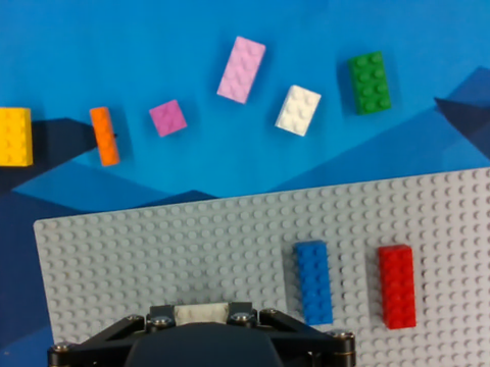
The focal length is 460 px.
the blue block at x=311, y=250 width: 0.6 inches
the green brick at x=369, y=81 measured width: 0.7 inches
distance between the small red Lego block at x=396, y=255 and the green brick at x=369, y=81: 3.9 inches
the blue block at x=311, y=250 z-depth: 10.4 inches
